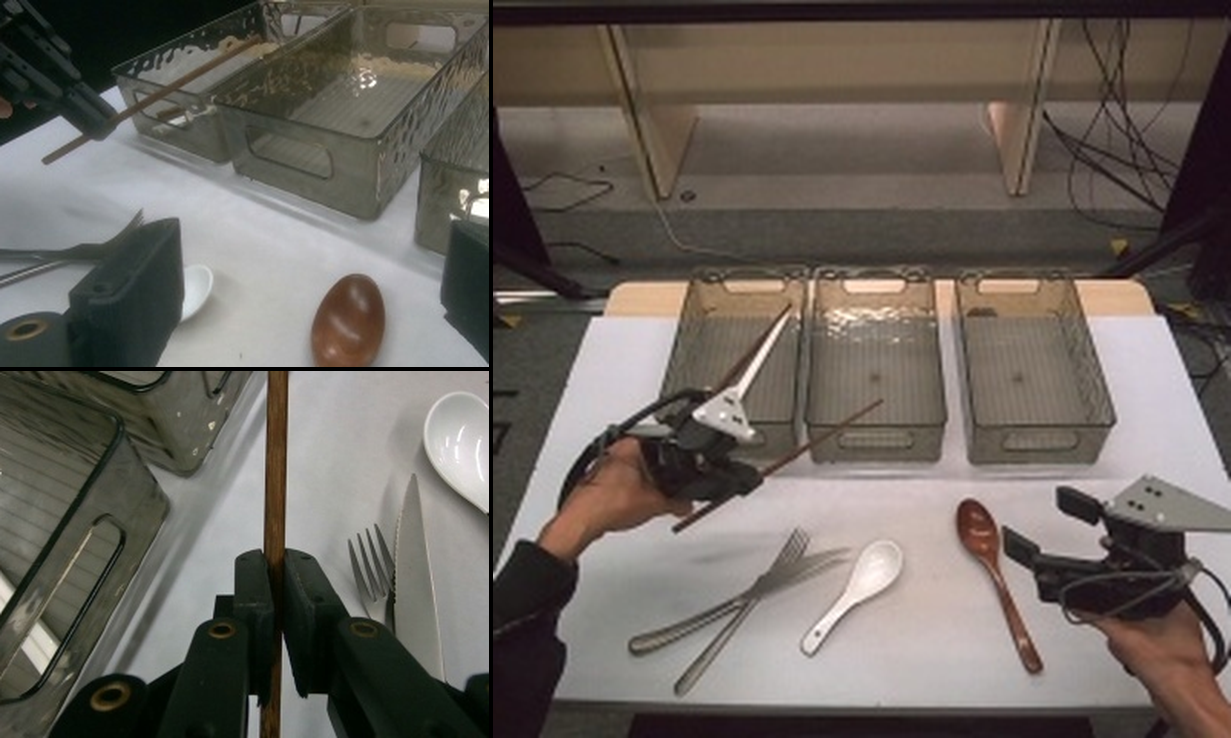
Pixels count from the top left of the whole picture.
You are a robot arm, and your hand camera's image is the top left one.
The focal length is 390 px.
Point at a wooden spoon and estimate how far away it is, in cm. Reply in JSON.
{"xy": [343, 344], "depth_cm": 21.9}
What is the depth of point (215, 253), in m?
0.305
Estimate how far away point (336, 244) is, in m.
0.294
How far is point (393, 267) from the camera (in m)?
0.269
